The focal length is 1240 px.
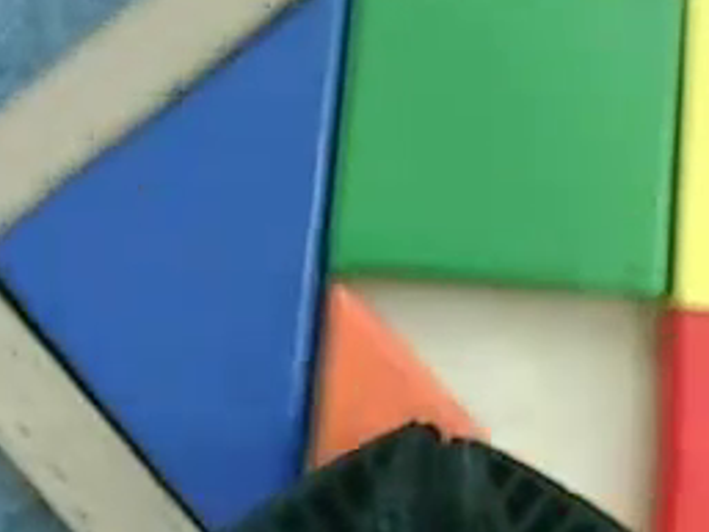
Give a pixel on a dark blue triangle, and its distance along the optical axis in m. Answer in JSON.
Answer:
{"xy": [175, 274], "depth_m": 0.132}

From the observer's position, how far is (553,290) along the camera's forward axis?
0.428 feet

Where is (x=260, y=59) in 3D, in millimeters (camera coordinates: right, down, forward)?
(-10, -22, 133)

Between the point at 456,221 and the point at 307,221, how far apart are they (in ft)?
0.051

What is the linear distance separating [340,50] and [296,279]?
2.5 centimetres

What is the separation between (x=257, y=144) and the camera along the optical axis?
0.432 feet

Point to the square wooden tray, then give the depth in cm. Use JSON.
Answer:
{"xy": [26, 354], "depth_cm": 13.3}

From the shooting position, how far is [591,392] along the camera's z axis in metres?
0.134

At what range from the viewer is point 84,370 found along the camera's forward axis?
0.132 meters

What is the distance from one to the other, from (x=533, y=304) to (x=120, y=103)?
49 mm

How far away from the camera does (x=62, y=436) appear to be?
0.435ft

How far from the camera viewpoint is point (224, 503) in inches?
5.15

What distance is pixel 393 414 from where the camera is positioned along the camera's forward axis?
0.432ft

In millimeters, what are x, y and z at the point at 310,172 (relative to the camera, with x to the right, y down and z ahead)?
(-5, -10, 131)

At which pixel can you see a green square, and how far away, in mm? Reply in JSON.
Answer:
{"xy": [503, 119], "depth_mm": 130}

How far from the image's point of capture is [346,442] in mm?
131
